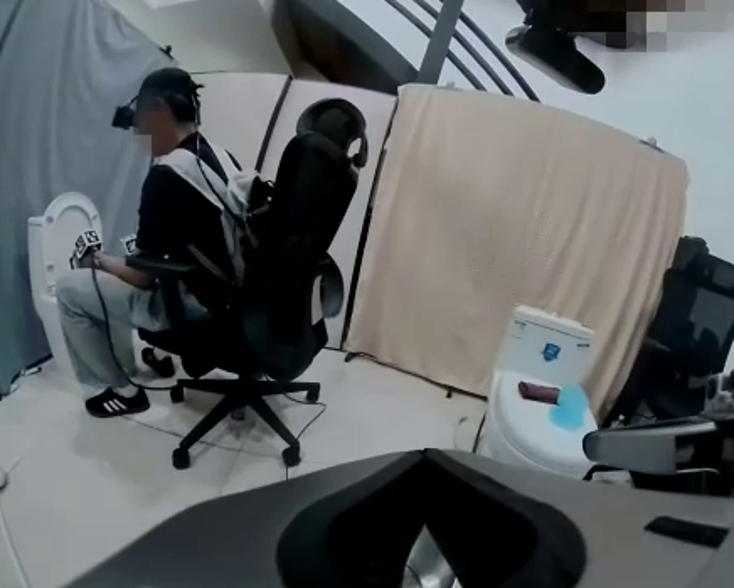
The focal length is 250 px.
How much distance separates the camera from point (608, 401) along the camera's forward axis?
3.307ft

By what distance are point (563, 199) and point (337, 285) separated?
1266 mm

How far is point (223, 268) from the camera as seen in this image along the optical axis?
644mm

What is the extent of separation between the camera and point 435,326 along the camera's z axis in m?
1.421

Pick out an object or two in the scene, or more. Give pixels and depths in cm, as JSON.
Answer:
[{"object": "black office chair", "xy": [260, 275], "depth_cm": 62.4}, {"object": "beige curtain", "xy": [529, 245], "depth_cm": 115.0}]

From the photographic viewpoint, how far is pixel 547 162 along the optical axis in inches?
41.61

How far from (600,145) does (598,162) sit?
4.06 inches

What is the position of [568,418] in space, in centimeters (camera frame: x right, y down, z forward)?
(53.1, 33.6, 49.5)

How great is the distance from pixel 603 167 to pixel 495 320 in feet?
3.482

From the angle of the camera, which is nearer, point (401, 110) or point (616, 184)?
point (616, 184)

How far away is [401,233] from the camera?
143.7 cm

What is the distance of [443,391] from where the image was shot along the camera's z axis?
1.396 m

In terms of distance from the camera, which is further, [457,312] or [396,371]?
[396,371]

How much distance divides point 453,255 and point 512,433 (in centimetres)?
101.2

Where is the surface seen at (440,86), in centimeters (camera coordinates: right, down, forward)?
(36.1, -123.8, 125.6)

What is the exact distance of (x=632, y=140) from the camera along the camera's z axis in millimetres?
821

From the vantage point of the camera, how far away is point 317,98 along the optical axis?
4.864 feet
